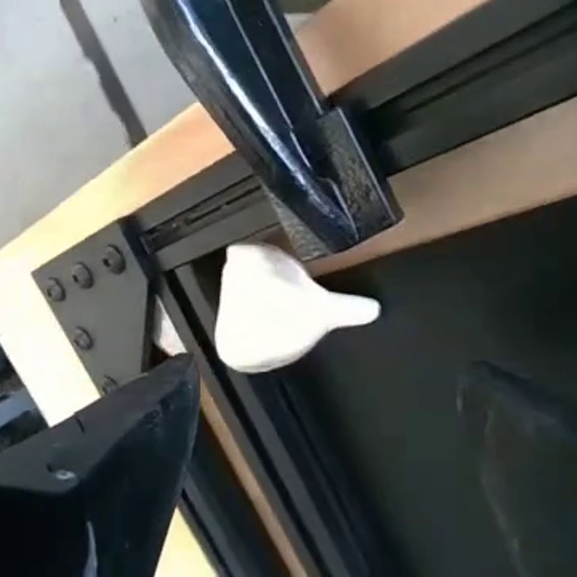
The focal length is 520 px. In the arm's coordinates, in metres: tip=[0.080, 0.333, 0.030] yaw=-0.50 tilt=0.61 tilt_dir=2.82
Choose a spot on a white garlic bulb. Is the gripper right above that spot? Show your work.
White garlic bulb: pixel (273, 308)
Spot straight below the gripper: (406, 309)
Gap right in the picture ≈ -0.026 m
Gap up in the picture ≈ 0.004 m
Picture right, in the arm's axes = (cos(yaw), sin(yaw)) = (cos(-0.50), sin(-0.50)) = (0.878, -0.479)
Picture up, in the arm's axes = (-sin(yaw), cos(yaw)) = (0.479, 0.878)
Move = gap right * picture right + gap up * picture up = -0.026 * (0.878, -0.479) + 0.004 * (0.479, 0.878) = (-0.021, 0.016) m
New position = tip + move = (0.080, 0.333) + (-0.021, 0.016) = (0.059, 0.349) m
Distance to move = sqrt((-0.021)^2 + 0.016^2) = 0.026 m
Lined up (within 0.02 m)? 0.026 >= 0.02, so no
